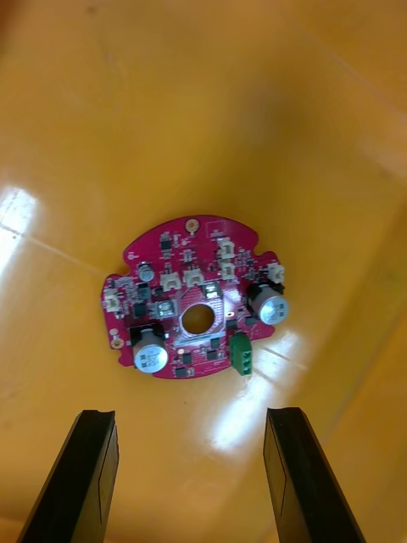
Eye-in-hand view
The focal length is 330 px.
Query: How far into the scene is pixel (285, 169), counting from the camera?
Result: Looking through the camera, pixel (285, 169) is about 6.9 inches away.
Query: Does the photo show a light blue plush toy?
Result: No
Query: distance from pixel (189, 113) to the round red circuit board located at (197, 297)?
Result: Straight-line distance, pixel (189, 113) to the round red circuit board located at (197, 297): 3.5 inches.
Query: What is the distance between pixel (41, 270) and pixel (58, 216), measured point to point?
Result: Pixel (41, 270) and pixel (58, 216) are 1.1 inches apart.
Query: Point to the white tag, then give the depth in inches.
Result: I can't find the white tag in this picture.
